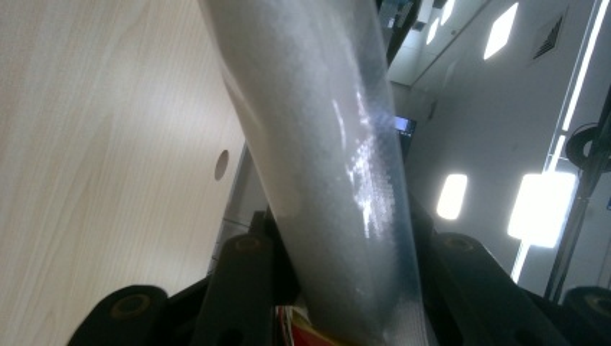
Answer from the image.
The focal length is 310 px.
**Question:** At which pixel can you see the bag, and how far away, in centimeters?
**Answer:** [323, 144], 6.4 centimeters

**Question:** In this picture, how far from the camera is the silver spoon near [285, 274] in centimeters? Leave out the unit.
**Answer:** no silver spoon visible

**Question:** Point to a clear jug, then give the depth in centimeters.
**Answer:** no clear jug in view

